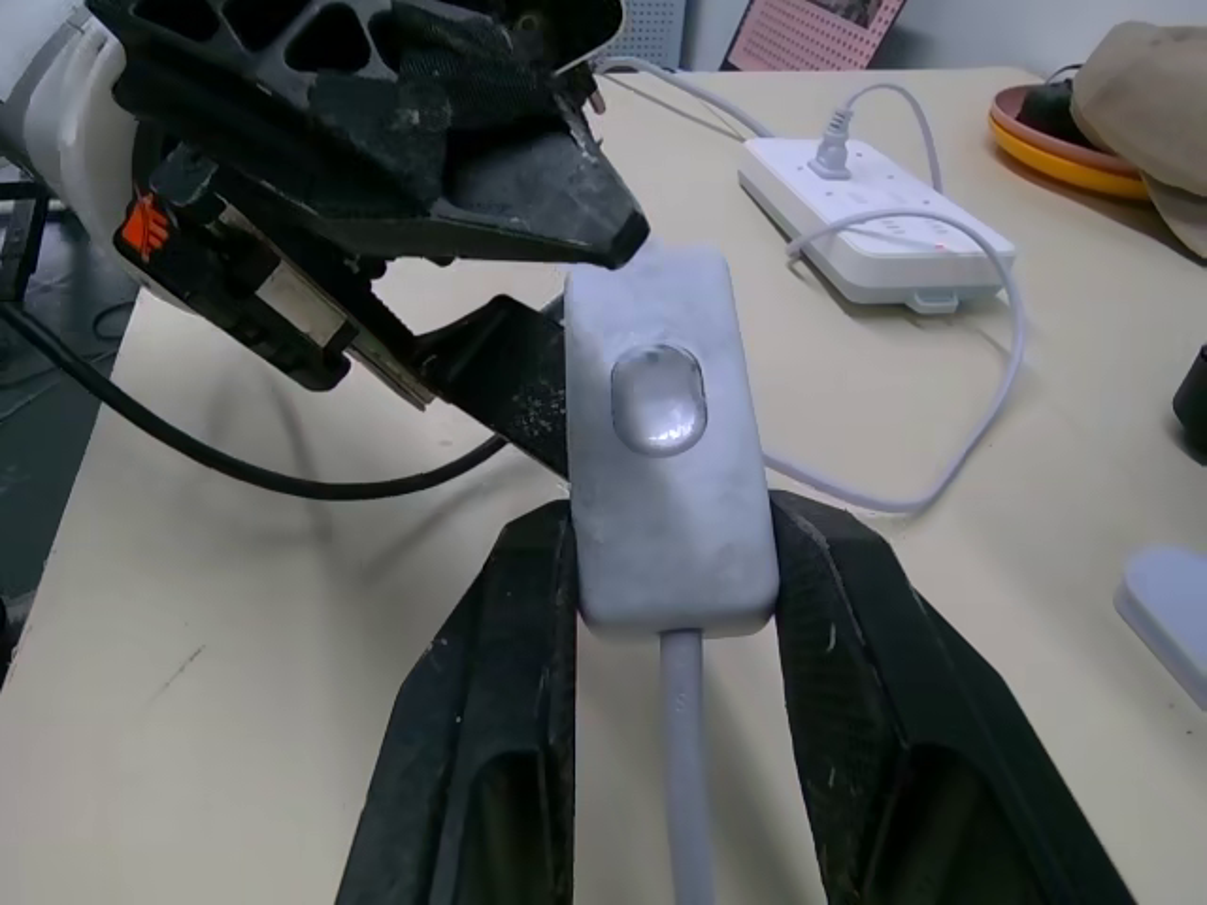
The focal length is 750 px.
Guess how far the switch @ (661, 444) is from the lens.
roughly 9 centimeters

